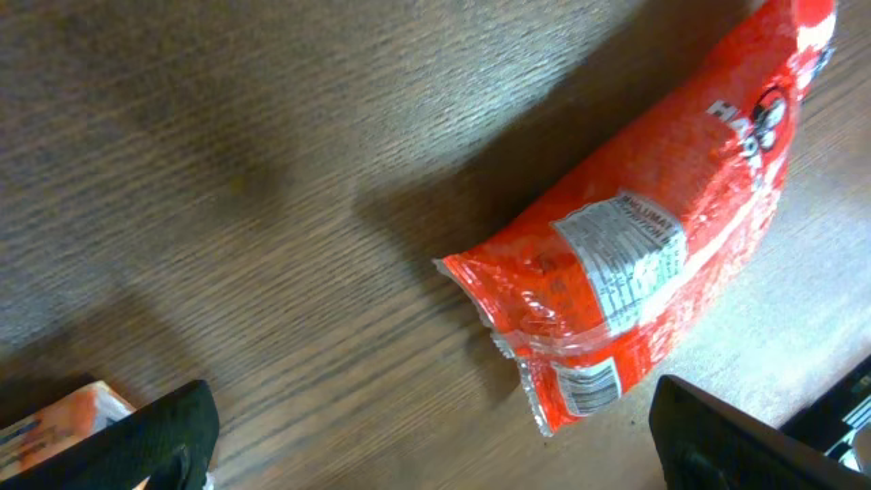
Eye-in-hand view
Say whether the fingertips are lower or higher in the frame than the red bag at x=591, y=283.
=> lower
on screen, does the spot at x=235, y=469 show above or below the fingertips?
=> below
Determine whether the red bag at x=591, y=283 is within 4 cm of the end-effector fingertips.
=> no
